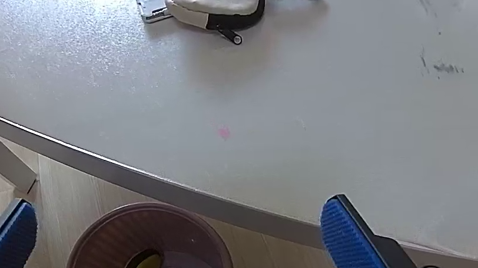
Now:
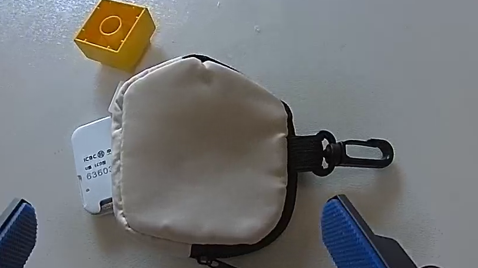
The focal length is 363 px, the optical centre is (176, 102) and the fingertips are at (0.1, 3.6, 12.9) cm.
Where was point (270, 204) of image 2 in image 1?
[250, 0]
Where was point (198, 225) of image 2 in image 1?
[212, 3]
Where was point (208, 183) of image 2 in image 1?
out of view
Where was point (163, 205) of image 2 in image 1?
out of view
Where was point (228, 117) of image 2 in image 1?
out of view
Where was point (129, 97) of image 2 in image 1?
out of view
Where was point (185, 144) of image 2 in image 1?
out of view
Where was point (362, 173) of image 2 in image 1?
out of view
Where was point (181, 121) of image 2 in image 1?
out of view
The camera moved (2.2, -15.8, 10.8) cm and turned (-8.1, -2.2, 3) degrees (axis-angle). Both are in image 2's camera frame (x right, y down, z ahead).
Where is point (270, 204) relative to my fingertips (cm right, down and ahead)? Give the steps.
Match in image 1: (250, 0)
Lens distortion: small
Without the rotation = (250, 0) rotated by (8.1, 2.2, -3) degrees = (262, -64)
Shift in y = -64 − 204 = -268 px
Pixels from centre = -64 − 102 = -166 px
Depth = (focal length × move down − pixels from centre × move ahead) / shift = (363 × (-15.8) − (-166) × 10.8) / (-268) = (-5735.4 − (-1792.8)) / (-268) = -3942.6 / (-268) = 14.7 cm
Right of the camera ≈ 4.0 cm
Down from the camera ≈ 4.3 cm
From the fingertips = (right, down, depth) − fingertips = (4.0, 4.3, 14.7) − (0.1, 3.6, 12.9) = (3.9, 0.7, 1.8) cm
Between the fingers? no
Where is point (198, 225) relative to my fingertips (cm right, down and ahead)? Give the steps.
Match in image 1: (212, 3)
Lens distortion: small
Without the rotation = (212, 3) rotated by (8.1, 2.2, -3) degrees = (221, -58)
Shift in y = -58 − 225 = -283 px
Pixels from centre = -58 − 102 = -160 px
Depth = (focal length × move down − pixels from centre × move ahead) / shift = (363 × (-15.8) − (-160) × 10.8) / (-283) = (-5735.4 − (-1728)) / (-283) = -4007.4 / (-283) = 14.2 cm
Right of the camera ≈ 0.9 cm
Down from the camera ≈ 5.0 cm
From the fingertips = (right, down, depth) − fingertips = (0.9, 5.0, 14.2) − (0.1, 3.6, 12.9) = (0.8, 1.4, 1.3) cm
Between the fingers? maybe
